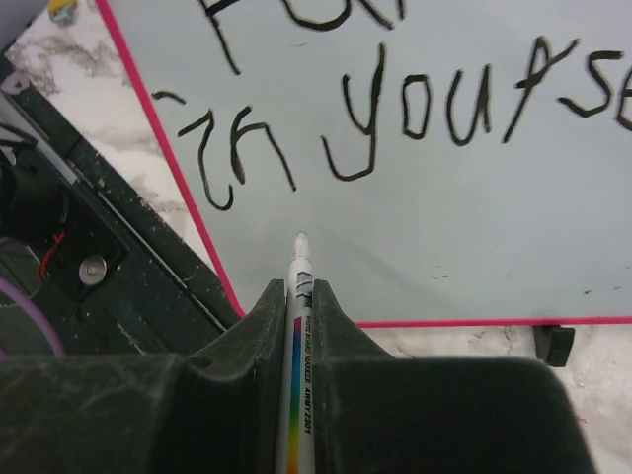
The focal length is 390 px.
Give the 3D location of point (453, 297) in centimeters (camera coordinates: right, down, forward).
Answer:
(8.8, 3.8, 25.3)

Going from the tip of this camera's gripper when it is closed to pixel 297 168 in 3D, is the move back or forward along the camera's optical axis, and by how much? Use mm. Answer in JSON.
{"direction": "forward", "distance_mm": 63}

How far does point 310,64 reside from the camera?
0.178 meters

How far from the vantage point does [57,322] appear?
365 mm

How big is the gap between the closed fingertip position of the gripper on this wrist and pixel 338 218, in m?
0.087

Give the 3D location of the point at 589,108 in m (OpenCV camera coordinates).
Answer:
(0.121, -0.059, 0.172)

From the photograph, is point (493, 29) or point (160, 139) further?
point (160, 139)

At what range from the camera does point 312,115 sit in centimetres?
19.2

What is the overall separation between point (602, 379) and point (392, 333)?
14.3 centimetres

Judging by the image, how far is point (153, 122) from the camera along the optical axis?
207 millimetres

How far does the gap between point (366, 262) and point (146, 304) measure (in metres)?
0.219

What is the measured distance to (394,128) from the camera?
0.191m

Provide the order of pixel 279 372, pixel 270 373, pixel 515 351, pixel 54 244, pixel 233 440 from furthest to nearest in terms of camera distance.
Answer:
pixel 54 244 → pixel 515 351 → pixel 279 372 → pixel 270 373 → pixel 233 440

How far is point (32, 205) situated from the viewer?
0.350 meters

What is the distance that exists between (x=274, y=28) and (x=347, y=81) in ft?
0.131

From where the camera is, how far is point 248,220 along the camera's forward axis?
240 millimetres

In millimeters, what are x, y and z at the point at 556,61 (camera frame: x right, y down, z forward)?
(101, -75, 163)

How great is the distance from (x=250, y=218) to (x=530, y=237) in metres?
0.163

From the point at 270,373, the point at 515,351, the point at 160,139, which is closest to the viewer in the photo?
the point at 270,373

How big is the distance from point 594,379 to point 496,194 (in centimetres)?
16.2

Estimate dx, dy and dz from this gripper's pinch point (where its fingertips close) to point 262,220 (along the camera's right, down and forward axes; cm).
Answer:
(-2.9, -3.1, 8.9)

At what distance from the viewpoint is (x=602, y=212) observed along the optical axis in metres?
0.201

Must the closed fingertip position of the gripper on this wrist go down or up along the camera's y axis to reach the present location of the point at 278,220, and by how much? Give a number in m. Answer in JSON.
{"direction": "up", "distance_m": 0.031}

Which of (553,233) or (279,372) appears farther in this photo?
(553,233)

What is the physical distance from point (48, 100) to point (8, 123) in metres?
0.060

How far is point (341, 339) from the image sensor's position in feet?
0.293

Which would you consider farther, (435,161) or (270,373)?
(435,161)
